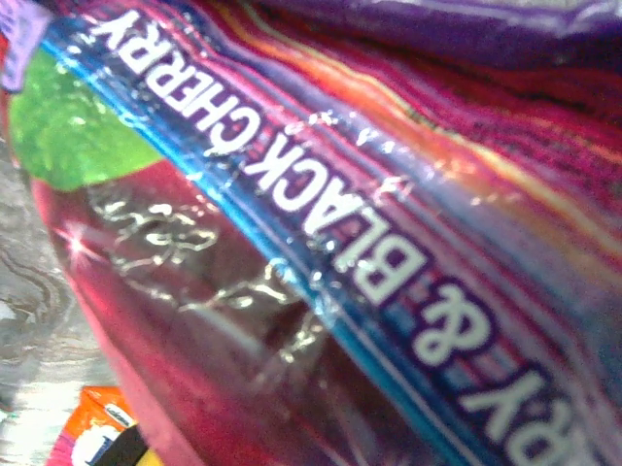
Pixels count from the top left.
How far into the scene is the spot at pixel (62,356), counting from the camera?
Around 29.3 cm
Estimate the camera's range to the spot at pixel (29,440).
Around 29.1 cm
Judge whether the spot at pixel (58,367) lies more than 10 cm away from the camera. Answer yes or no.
Yes
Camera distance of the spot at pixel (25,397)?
Around 29.4 cm
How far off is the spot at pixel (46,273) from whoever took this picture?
Around 30.0 cm
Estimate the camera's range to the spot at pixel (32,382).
Around 29.4 cm
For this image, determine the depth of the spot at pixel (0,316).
Around 30.1 cm
